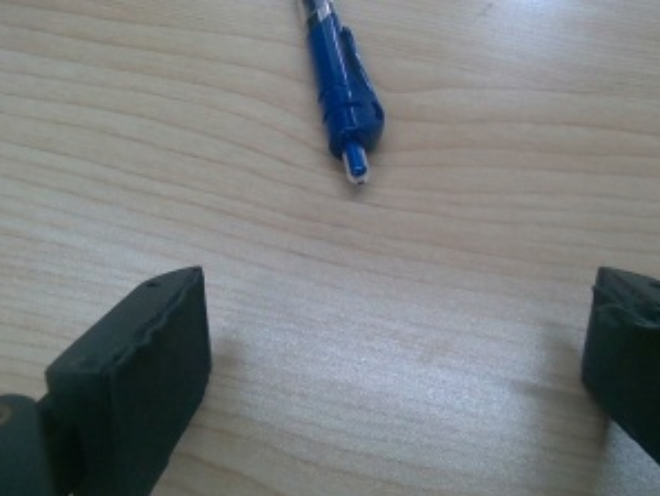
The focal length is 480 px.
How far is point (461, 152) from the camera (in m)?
0.132
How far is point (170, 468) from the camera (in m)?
0.095
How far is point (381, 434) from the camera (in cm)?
9.8
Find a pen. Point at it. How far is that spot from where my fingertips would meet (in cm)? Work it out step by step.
Where the fingertips would meet: at (392, 294), depth: about 11.2 cm
Pen: at (341, 85), depth: about 13.1 cm
Forward = object depth - fingertip depth = 13.1 - 11.2 = 1.9 cm
Right of the fingertips: about -1.3 cm
Down from the fingertips: about -5.6 cm
Distance = sqrt(forward^2 + right^2 + down^2) = sqrt(1.9^2 + (-1.3)^2 + (-5.6)^2) = 6.1 cm
